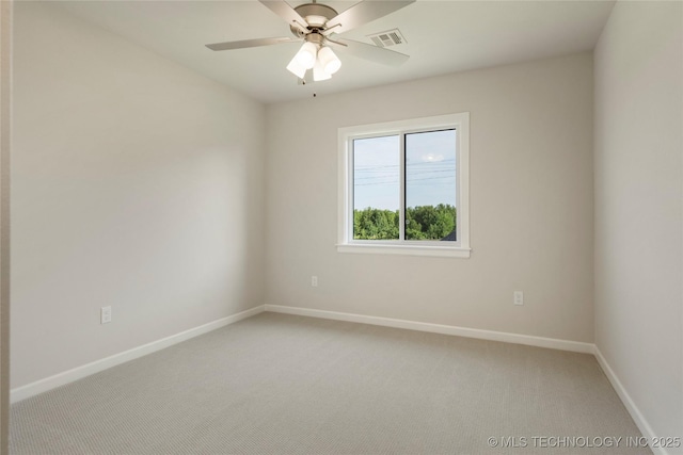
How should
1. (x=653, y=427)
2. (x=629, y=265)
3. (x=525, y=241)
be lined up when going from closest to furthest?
1. (x=653, y=427)
2. (x=629, y=265)
3. (x=525, y=241)

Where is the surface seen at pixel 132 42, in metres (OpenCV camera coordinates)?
(-1.66, -1.48, 3.00)

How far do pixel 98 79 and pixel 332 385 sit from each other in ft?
9.12

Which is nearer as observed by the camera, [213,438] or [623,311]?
[213,438]

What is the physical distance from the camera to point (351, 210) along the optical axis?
14.2 feet

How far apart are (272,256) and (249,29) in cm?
259

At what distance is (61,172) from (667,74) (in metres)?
3.46

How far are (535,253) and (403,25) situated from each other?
220 cm

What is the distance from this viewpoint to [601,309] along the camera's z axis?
9.50 feet

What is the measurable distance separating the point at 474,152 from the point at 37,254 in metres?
3.51

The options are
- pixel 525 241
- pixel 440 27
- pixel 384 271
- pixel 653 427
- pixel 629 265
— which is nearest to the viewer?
pixel 653 427

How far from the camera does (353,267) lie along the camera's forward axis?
4.15 metres

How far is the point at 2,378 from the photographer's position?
79cm

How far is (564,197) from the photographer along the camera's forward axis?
10.6 ft

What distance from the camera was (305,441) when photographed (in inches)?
74.5

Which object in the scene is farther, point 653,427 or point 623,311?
point 623,311

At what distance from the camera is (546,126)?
3273 millimetres

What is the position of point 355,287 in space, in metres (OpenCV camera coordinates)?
(0.16, 0.66, 4.14)

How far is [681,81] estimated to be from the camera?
153 cm

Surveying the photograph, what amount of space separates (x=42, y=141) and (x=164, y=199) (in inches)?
39.8

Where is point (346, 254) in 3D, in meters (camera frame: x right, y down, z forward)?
(0.05, 0.30, 4.20)

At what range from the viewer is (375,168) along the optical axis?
420cm

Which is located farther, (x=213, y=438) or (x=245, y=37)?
(x=245, y=37)
